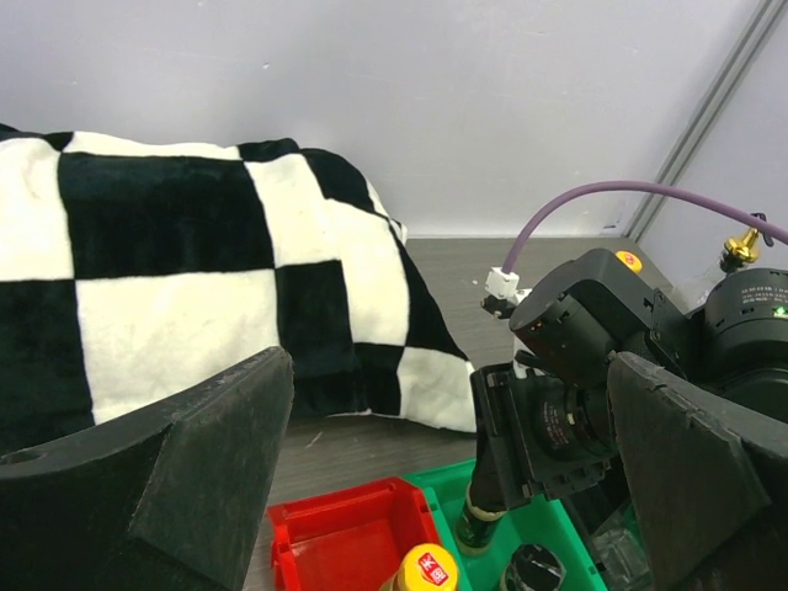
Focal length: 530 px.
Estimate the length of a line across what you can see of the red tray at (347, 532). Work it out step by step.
Real size ≈ 12.5 cm
Edges: (271, 560), (432, 522)
Apparent size = √((432 − 271)² + (560 − 522)²) = 165 px
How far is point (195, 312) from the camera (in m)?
0.430
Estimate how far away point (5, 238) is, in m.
0.379
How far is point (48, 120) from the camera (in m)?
0.575
